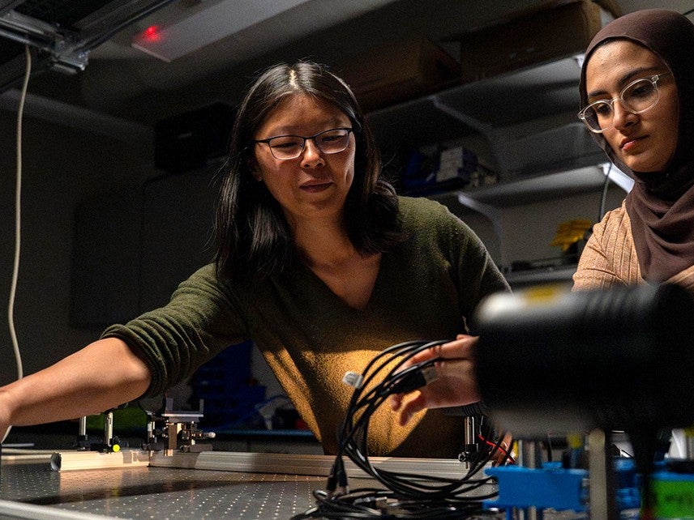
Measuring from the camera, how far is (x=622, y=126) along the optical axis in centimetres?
103

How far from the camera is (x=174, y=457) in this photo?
1.36 metres

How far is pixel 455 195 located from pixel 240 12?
103cm

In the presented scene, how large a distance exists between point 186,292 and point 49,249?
359 centimetres

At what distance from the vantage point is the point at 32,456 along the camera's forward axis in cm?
145

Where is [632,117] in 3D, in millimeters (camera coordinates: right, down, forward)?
(379, -189, 1026)

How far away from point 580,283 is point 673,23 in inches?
15.0

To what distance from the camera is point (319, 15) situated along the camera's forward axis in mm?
3441

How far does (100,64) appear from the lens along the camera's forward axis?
403 cm

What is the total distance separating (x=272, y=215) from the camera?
56.6 inches

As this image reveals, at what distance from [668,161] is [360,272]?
1.86 feet

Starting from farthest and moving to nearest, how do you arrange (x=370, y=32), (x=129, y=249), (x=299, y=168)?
(x=129, y=249) > (x=370, y=32) > (x=299, y=168)

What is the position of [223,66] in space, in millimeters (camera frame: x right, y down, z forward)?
(-625, -987, 4046)

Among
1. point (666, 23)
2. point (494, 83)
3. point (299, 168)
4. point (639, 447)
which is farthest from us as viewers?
point (494, 83)

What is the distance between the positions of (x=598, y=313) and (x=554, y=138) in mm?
2415

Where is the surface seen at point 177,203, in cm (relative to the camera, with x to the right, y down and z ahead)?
(-87, -29, 411)

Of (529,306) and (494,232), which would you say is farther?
(494,232)

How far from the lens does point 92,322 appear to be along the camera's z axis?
4539 mm

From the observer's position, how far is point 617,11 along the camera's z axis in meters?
2.85

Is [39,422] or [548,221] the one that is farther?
[548,221]

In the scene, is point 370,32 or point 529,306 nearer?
point 529,306

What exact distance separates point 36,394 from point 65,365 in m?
0.08

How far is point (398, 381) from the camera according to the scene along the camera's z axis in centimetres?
66
